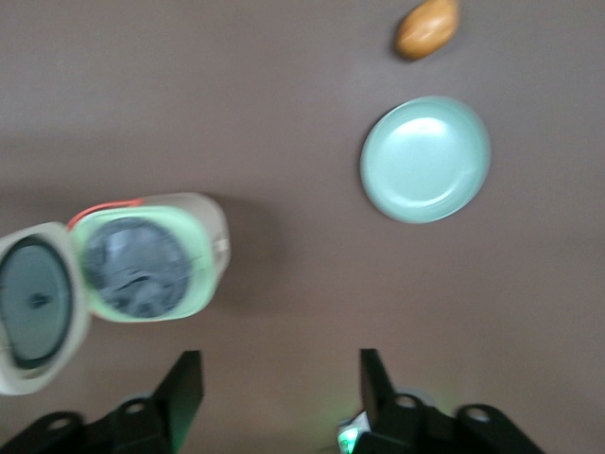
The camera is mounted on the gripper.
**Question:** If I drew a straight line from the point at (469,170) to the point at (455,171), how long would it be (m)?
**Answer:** ~0.022 metres.

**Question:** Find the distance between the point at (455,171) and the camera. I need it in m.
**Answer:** ~0.604 metres.

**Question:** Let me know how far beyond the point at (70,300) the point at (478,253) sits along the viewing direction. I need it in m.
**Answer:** ~0.207 metres.

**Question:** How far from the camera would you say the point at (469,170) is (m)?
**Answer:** ~0.599 metres.

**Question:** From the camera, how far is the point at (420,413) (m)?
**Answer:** ~0.097 metres.

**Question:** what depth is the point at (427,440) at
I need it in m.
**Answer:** ~0.092 metres.

